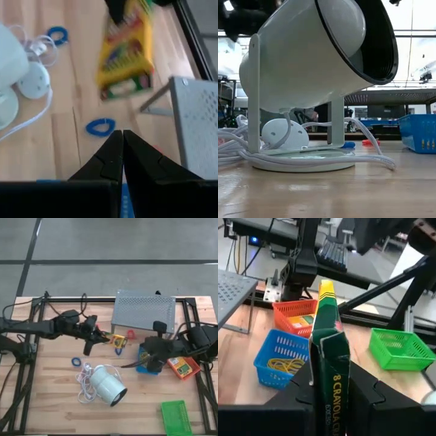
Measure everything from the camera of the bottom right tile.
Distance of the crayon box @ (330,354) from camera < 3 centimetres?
no
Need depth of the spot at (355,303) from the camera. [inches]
about 23.9 inches
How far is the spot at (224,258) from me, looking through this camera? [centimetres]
about 288.1 centimetres
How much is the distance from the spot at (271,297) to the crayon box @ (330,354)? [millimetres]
about 552 millimetres
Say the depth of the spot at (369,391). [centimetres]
about 6.7 centimetres
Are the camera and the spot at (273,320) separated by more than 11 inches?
yes
